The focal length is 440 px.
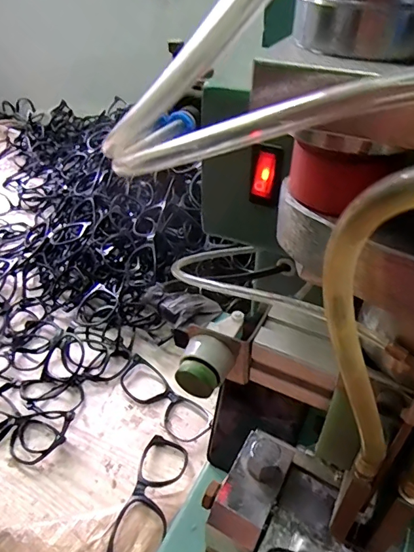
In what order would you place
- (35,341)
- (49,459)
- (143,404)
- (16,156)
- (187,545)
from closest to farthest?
1. (187,545)
2. (49,459)
3. (143,404)
4. (35,341)
5. (16,156)

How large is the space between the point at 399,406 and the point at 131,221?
554 millimetres

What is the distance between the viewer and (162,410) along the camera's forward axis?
21.04 inches

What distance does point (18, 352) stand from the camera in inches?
23.63

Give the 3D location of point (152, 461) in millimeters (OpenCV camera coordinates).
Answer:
(-61, 209, 489)

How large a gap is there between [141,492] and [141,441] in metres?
0.076

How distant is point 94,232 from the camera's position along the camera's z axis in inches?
26.30

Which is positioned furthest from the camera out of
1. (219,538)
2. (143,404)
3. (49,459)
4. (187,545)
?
(143,404)

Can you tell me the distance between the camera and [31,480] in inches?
18.57

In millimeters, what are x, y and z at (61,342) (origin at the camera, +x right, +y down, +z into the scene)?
(-194, 88, 578)

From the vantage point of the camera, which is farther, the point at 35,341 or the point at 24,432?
the point at 35,341

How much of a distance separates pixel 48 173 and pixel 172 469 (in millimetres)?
660

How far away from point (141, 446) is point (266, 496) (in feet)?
0.889

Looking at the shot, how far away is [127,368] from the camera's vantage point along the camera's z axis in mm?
581

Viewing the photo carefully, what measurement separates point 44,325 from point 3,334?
57mm

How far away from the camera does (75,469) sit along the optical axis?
485 millimetres

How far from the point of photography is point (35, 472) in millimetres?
478

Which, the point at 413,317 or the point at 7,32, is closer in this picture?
the point at 413,317

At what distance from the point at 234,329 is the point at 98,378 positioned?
0.404 metres

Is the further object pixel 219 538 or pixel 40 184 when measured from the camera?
pixel 40 184

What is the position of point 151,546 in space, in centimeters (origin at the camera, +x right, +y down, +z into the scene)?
(-5.2, 25.4, 40.6)

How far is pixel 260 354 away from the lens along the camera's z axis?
19.9cm

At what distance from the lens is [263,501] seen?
10.29 inches
